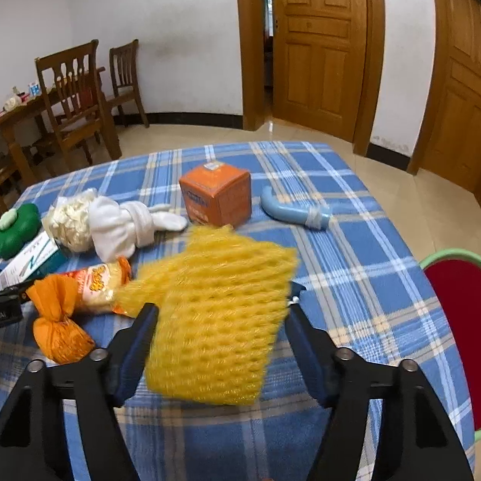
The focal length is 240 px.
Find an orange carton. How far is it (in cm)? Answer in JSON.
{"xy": [215, 190], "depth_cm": 17.3}
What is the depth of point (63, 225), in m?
0.170
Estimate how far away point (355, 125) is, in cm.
145.9
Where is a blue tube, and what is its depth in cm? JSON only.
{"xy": [315, 217], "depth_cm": 19.6}
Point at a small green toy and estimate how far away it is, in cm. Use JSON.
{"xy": [26, 223], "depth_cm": 22.4}
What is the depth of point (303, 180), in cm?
26.3
